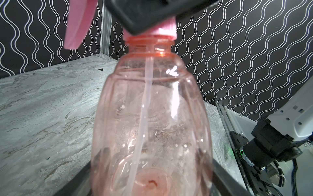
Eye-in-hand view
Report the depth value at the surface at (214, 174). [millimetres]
69 millimetres
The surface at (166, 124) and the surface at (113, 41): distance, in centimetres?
70.5 centimetres
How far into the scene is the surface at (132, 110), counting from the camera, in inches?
2.6 inches
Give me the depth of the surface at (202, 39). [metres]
0.506 metres
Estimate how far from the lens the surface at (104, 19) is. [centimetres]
58.5 centimetres
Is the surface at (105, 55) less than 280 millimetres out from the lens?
no
